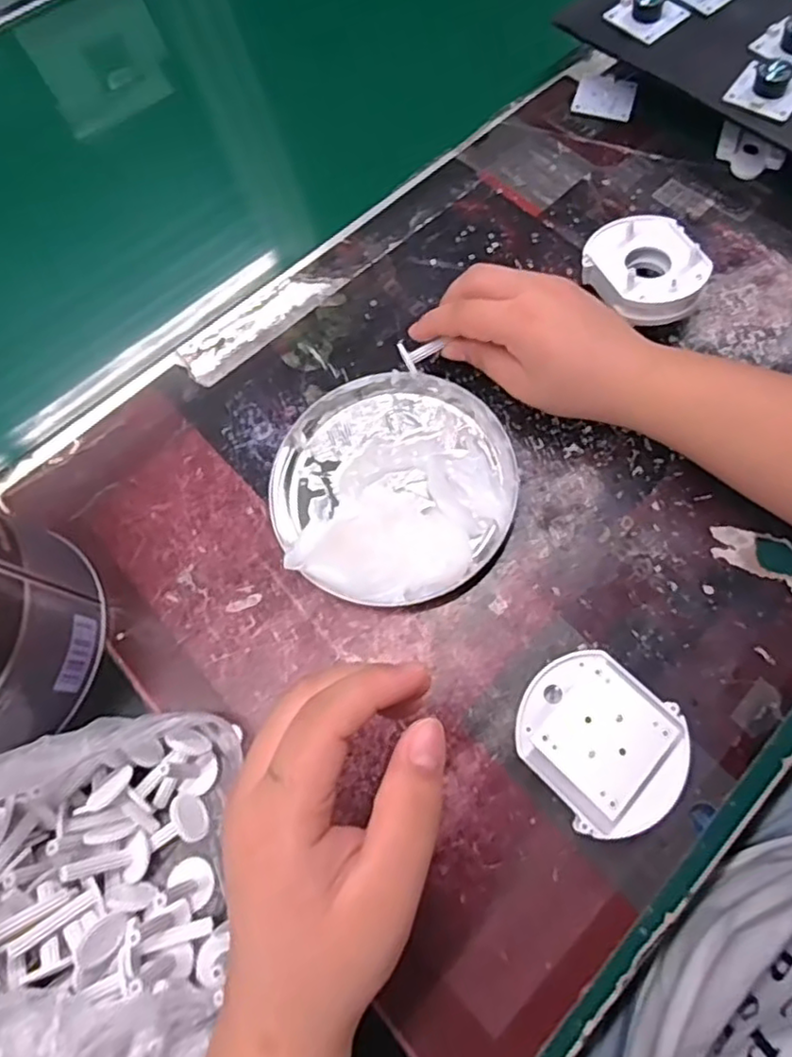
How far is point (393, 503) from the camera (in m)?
0.327
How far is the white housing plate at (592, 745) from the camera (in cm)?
27.7
